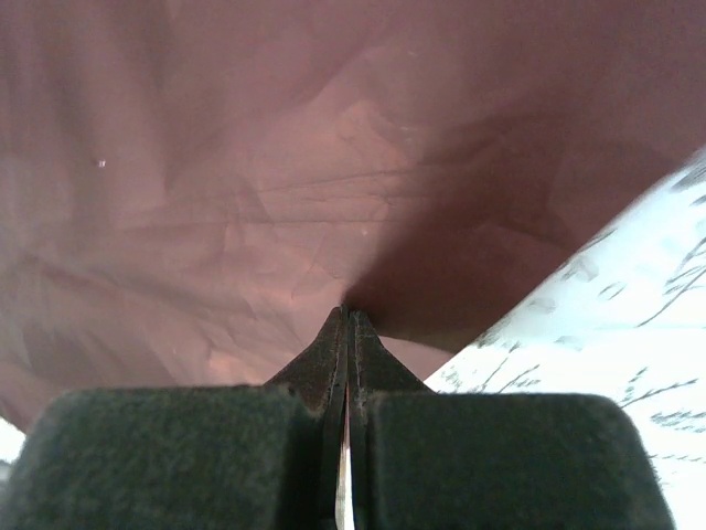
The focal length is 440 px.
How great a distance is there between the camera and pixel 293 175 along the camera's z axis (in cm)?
13.5

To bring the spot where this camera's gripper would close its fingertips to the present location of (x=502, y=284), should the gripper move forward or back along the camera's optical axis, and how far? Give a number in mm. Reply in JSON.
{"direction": "back", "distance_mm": 24}

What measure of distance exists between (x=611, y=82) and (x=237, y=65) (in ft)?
0.318

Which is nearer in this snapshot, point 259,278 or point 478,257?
point 478,257

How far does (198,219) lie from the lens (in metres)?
0.159

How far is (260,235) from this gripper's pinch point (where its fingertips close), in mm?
42

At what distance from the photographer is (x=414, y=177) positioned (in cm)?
12.1

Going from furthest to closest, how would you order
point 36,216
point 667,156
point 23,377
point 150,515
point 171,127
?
1. point 23,377
2. point 36,216
3. point 171,127
4. point 667,156
5. point 150,515

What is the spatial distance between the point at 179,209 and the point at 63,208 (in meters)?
0.062

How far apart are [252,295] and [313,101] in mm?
76

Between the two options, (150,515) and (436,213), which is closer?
(150,515)

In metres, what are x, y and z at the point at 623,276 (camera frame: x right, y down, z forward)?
(0.070, 0.003, 0.113)

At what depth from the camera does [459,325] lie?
137 millimetres

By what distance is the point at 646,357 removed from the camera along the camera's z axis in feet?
0.395

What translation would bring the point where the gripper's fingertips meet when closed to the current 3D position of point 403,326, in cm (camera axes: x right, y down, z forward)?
(1.8, 0.2, -0.4)

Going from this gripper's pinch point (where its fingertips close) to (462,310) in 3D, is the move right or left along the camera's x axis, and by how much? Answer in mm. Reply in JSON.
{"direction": "right", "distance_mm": 35}

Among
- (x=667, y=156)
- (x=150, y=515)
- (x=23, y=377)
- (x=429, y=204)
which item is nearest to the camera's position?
(x=150, y=515)

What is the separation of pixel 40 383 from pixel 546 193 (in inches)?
11.96

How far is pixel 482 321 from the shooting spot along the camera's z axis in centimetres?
13.3

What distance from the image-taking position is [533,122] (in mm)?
103

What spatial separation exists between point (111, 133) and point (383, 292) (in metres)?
0.112

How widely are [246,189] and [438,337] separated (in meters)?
0.080

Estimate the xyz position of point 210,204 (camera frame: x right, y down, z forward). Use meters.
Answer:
(-0.052, -0.021, 0.154)

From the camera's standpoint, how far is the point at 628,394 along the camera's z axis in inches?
5.03

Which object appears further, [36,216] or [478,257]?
[36,216]

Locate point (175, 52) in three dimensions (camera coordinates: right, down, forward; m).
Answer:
(-0.054, -0.063, 0.129)

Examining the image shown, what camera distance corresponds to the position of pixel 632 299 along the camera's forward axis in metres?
0.114
